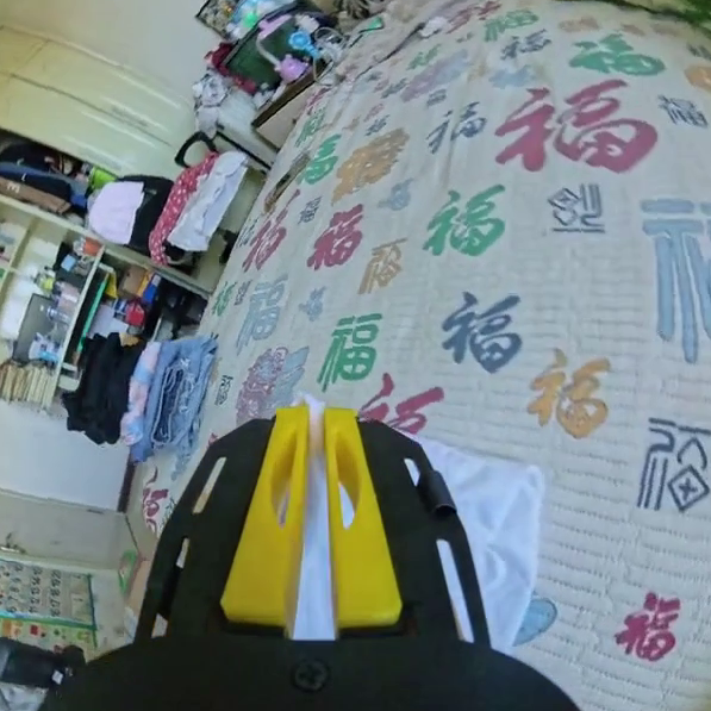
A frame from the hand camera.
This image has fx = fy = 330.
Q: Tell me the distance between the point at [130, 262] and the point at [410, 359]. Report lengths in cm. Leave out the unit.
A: 227.6
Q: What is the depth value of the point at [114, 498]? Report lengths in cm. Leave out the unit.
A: 221.2
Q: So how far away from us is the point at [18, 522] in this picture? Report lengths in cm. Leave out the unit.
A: 132.5
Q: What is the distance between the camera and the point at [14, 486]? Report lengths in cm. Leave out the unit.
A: 159.2
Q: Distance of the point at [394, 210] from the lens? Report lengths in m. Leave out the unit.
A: 0.466
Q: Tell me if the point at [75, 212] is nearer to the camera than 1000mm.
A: No
